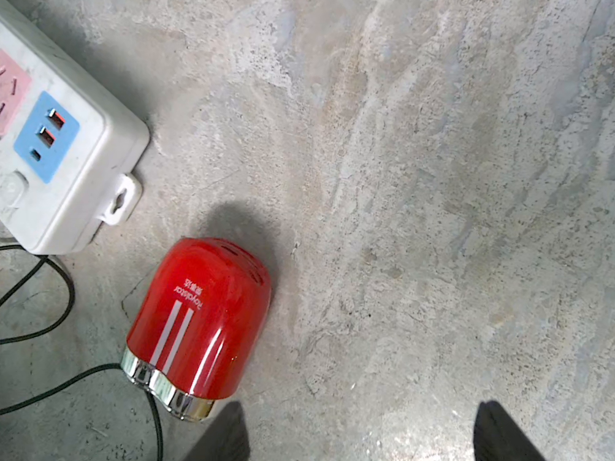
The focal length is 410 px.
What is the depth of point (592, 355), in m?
0.163
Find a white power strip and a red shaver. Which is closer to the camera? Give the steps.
White power strip: pixel (43, 140), depth: about 21.0 cm
Red shaver: pixel (206, 304), depth: about 17.6 cm
Comparison: 17.6 < 21.0
Answer: red shaver
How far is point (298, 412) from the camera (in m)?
0.192
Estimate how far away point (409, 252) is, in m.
0.185
